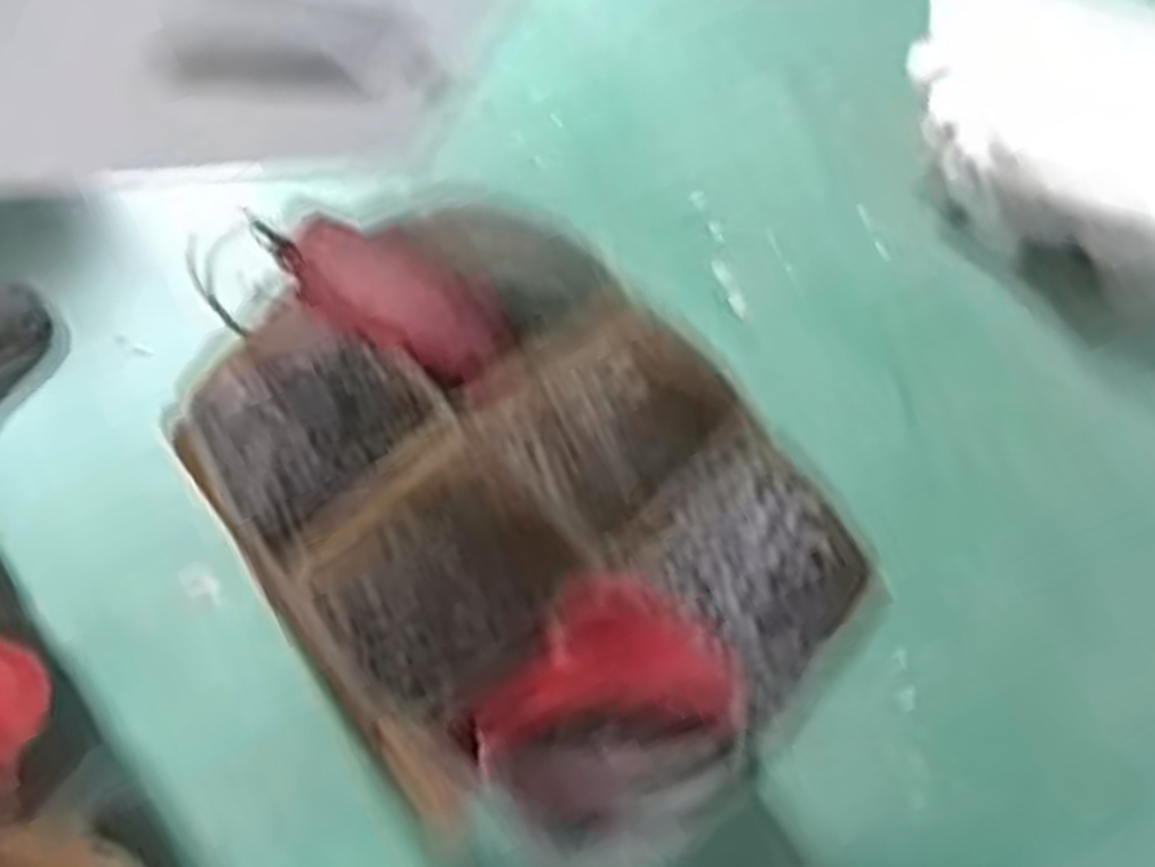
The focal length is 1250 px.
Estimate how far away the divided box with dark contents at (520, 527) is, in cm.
75.2
